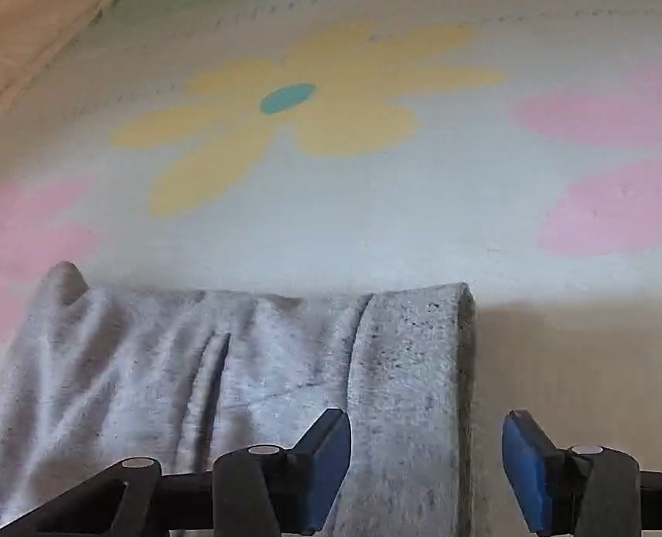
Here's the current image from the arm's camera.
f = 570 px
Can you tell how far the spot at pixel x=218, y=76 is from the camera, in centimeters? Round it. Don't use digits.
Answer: Sixty-five centimetres
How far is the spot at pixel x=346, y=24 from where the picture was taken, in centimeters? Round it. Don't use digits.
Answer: Sixty-four centimetres
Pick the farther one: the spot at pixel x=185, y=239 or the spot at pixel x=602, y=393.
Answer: The spot at pixel x=185, y=239
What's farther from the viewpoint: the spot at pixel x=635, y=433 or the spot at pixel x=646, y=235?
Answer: The spot at pixel x=646, y=235
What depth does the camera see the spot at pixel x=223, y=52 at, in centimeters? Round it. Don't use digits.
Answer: Sixty-nine centimetres
